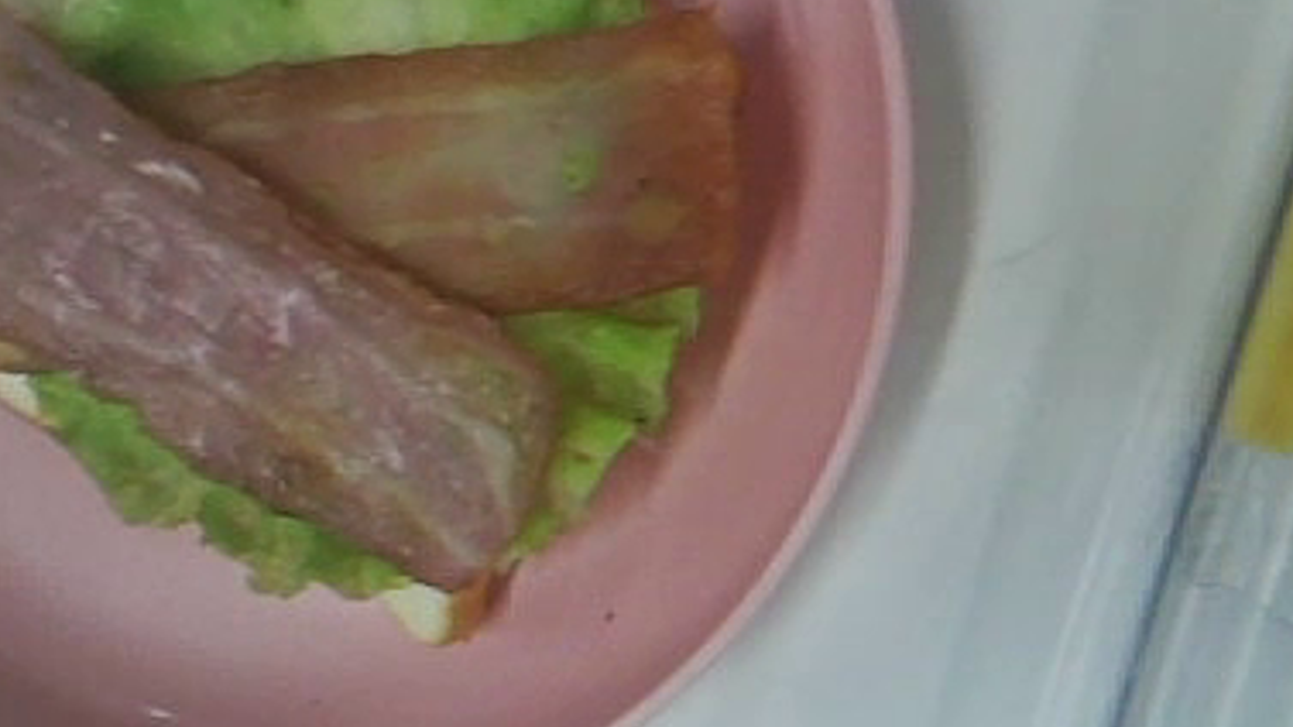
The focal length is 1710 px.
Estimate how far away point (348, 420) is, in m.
0.272
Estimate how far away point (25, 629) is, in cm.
29.8
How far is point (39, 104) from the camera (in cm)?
26.9
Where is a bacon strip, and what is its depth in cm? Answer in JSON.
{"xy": [101, 245], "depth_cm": 27.1}
